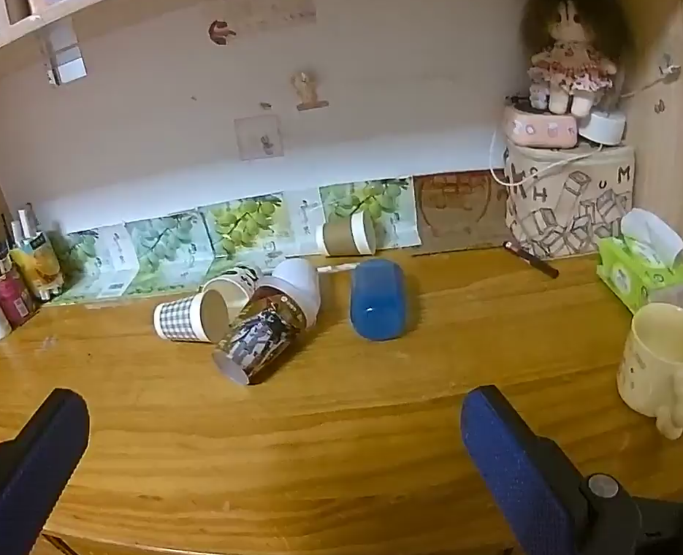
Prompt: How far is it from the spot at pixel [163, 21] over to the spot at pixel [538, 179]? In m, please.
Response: 0.607 meters

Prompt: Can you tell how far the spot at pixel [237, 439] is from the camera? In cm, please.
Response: 43.7 centimeters

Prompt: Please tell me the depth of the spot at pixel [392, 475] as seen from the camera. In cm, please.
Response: 38.1 centimeters

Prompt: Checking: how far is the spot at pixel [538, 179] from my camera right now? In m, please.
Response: 0.580 meters

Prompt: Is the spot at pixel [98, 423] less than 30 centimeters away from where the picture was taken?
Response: No

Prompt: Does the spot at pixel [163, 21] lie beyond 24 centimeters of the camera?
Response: Yes

